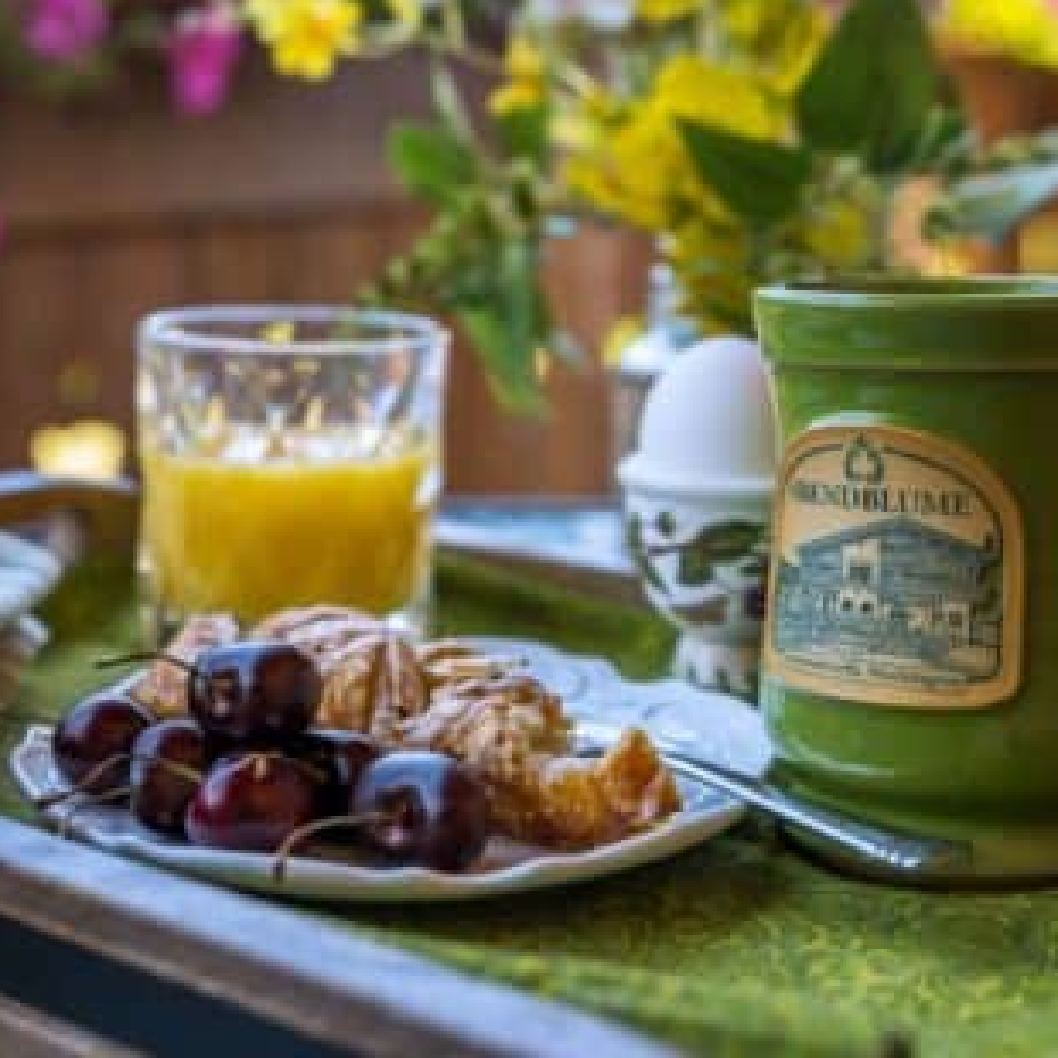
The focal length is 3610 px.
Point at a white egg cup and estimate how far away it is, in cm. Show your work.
Pixel: (708, 506)
Endpoints: (704, 342), (708, 684)
Apparent span = √((708 − 704)² + (684 − 342)²) = 342 px
Physical span ≈ 9.2 cm
Depth = focal length × physical span ÷ apparent span = 3610 × 9.2 ÷ 342 = 97.1 cm
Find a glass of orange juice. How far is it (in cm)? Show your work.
Pixel: (288, 459)
Endpoints: (223, 609), (353, 312)
Apparent span = √((353 − 223)² + (609 − 312)²) = 324 px
Physical span ≈ 9.9 cm
Depth = focal length × physical span ÷ apparent span = 3610 × 9.9 ÷ 324 = 110.3 cm
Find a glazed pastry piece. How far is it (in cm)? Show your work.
Pixel: (479, 728)
Endpoints: (271, 616), (656, 820)
Apparent span = √((656 − 271)² + (820 − 616)²) = 436 px
Physical span ≈ 10.2 cm
Depth = focal length × physical span ÷ apparent span = 3610 × 10.2 ÷ 436 = 84.5 cm
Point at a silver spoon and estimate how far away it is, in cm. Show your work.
Pixel: (807, 817)
Endpoints: (578, 725), (964, 871)
Apparent span = √((964 − 578)² + (871 − 725)²) = 413 px
Physical span ≈ 9.3 cm
Depth = focal length × physical span ÷ apparent span = 3610 × 9.3 ÷ 413 = 81.3 cm
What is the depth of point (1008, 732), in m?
0.81
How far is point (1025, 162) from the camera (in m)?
1.15
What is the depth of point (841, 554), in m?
0.82
